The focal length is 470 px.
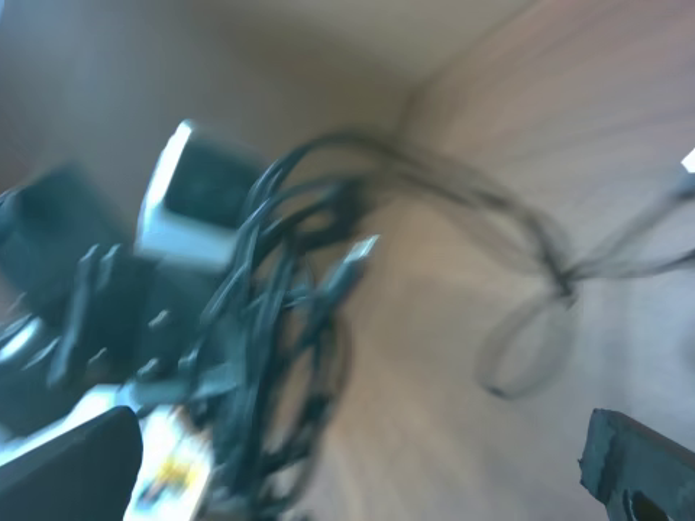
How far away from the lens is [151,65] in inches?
35.76

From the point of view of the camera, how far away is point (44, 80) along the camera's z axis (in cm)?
88.7

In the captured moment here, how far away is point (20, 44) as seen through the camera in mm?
879

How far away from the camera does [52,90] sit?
2.920 ft

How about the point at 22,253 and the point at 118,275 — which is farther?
the point at 22,253

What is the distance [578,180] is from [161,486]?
2385mm

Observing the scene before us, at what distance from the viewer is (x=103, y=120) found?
0.904 metres

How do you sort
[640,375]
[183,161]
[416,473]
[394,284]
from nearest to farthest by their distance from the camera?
[183,161], [640,375], [416,473], [394,284]

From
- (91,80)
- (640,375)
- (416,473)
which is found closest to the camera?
(640,375)

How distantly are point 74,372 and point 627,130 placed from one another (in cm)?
38.7

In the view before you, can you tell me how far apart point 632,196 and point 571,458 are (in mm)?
180

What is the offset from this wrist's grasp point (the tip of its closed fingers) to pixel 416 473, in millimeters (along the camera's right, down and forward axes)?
(59, 160, 329)

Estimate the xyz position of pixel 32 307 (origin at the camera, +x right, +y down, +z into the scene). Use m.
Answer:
(-0.176, 0.026, 0.270)

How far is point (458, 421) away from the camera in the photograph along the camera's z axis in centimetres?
39.7

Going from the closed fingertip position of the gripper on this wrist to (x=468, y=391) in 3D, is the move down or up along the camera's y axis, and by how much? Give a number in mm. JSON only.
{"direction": "down", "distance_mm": 78}

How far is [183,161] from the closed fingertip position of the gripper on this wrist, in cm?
16.1

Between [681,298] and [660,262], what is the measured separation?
0.095ft

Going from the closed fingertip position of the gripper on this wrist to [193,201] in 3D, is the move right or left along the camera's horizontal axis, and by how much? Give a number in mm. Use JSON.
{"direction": "left", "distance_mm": 73}

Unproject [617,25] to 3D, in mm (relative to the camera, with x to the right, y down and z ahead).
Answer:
(243, -211, 405)

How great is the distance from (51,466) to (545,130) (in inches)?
18.62

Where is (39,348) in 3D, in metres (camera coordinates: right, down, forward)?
(-0.177, 0.051, 0.278)

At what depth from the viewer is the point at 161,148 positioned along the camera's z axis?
923 mm

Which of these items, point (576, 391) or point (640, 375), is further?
point (576, 391)

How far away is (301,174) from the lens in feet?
3.169

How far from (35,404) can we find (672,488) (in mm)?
325

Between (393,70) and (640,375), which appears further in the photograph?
(393,70)

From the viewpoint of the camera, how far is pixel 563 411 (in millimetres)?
297
